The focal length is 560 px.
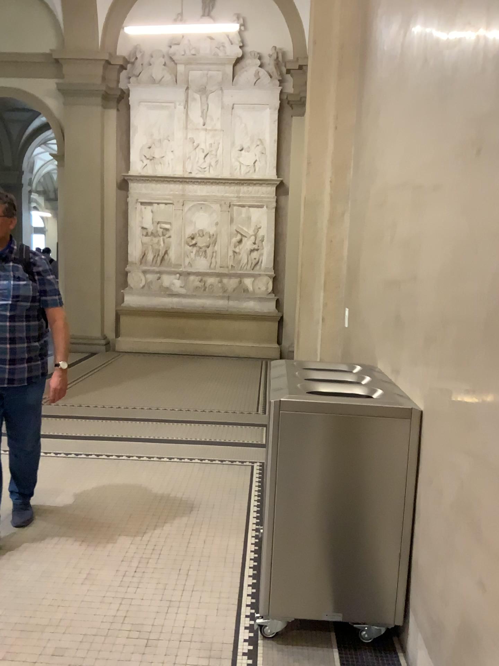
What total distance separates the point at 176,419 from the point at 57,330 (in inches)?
83.9

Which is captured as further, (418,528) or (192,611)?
(192,611)

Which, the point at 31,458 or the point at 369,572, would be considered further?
the point at 31,458

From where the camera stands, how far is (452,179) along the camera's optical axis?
1845mm

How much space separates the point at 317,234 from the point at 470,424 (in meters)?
3.20

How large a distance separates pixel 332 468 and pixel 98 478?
223 centimetres

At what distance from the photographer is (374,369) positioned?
10.1ft

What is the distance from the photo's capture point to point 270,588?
221cm

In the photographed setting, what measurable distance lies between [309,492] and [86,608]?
1141mm

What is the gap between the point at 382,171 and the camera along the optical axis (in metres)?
3.08

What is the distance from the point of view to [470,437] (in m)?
1.59

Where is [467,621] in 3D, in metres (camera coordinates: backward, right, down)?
(-1.54, 0.60, 0.81)

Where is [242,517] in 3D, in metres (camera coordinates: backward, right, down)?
(-3.32, -0.05, 1.11)

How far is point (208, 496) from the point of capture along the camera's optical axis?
361 cm

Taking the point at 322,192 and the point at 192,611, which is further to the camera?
the point at 322,192

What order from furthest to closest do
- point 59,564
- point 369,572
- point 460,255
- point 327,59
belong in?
1. point 327,59
2. point 59,564
3. point 369,572
4. point 460,255

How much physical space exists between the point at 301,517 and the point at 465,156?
143cm

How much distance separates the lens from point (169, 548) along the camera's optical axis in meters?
2.94

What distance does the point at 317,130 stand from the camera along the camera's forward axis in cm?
470

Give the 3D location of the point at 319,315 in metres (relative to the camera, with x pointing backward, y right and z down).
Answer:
(-4.52, 0.56, -0.13)

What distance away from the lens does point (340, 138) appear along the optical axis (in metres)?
4.38

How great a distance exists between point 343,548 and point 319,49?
4.00 m

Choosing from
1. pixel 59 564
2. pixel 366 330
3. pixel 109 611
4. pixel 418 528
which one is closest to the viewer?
pixel 418 528
